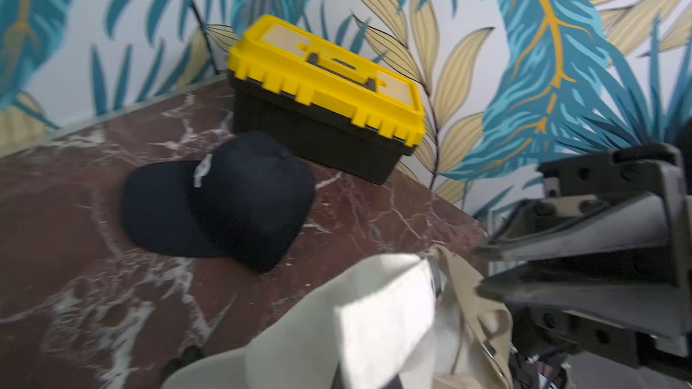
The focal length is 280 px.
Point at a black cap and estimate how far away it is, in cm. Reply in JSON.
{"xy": [227, 205], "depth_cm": 35.5}
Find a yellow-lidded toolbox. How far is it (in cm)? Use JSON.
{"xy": [342, 110], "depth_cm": 49.4}
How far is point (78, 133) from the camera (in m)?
0.419
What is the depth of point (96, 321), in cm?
28.8
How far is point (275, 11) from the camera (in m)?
0.685
